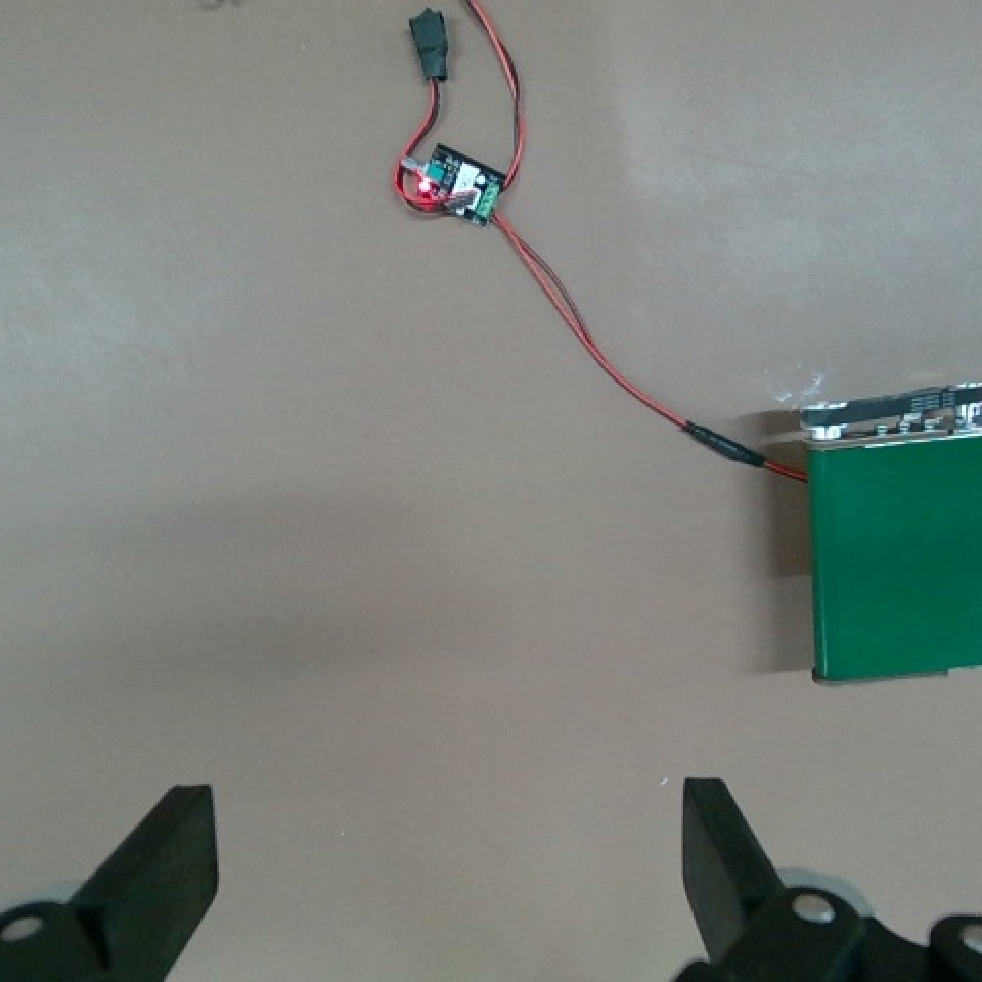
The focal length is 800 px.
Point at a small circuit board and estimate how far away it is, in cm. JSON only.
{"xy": [453, 172], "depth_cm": 50.3}
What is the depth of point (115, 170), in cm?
51.5
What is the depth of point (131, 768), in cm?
59.9
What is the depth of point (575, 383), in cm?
53.7
